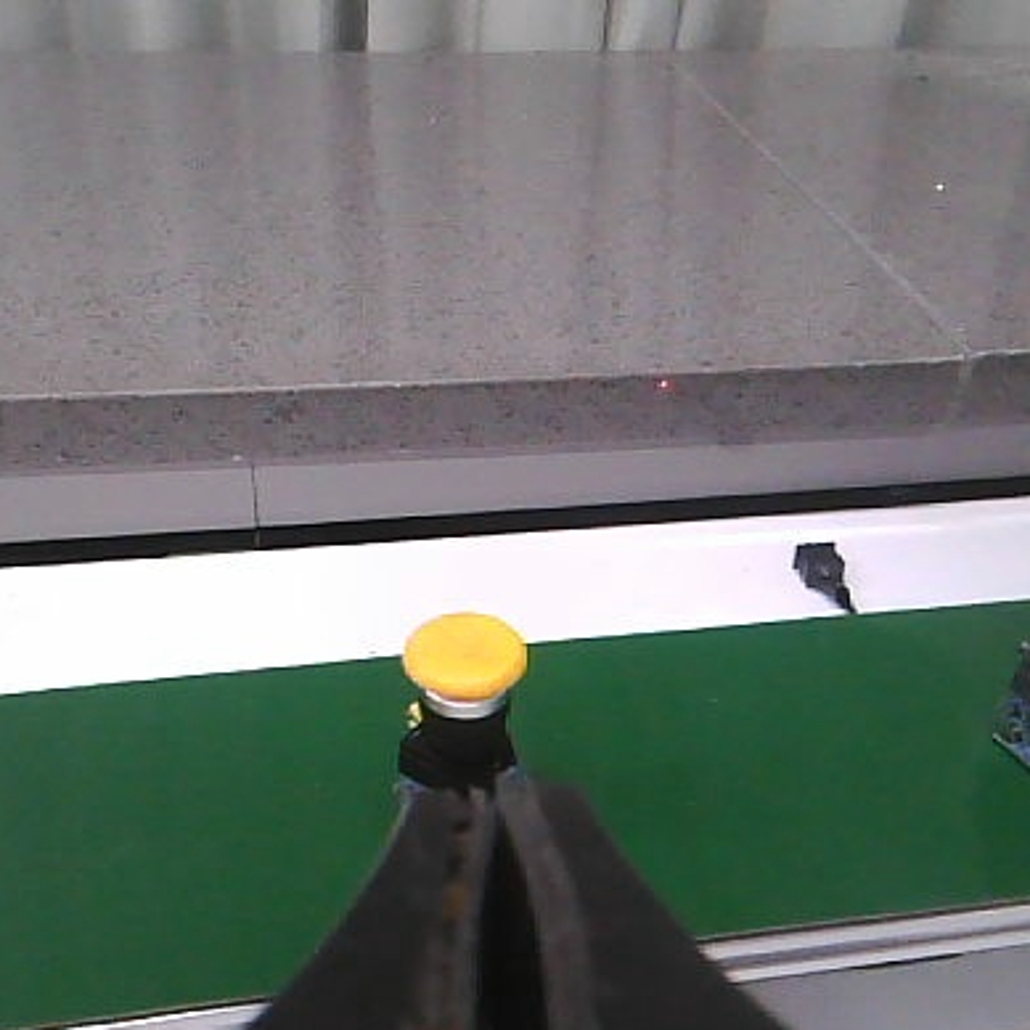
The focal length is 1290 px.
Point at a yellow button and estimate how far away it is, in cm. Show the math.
Position in the image: (464, 655)
Edge pixels: (403, 656), (525, 656)
Apparent size = 525 - 403 = 122 px
True size: about 3.5 cm
Distance from the camera = focal length * true size / apparent size = 1290 * 3.5 / 122 = 37.0 cm
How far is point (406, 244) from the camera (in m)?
0.77
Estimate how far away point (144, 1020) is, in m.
0.37
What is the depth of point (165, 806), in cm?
43.6
